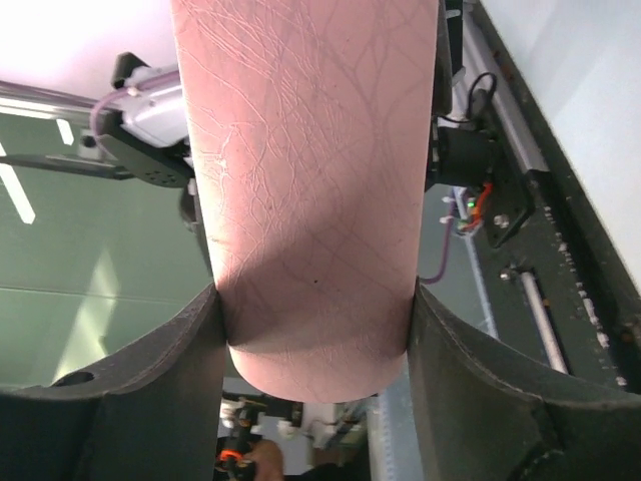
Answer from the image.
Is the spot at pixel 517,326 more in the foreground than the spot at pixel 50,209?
yes
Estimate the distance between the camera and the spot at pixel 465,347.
about 88 mm
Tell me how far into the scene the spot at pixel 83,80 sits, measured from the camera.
about 722 mm
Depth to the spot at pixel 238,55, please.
about 94 mm
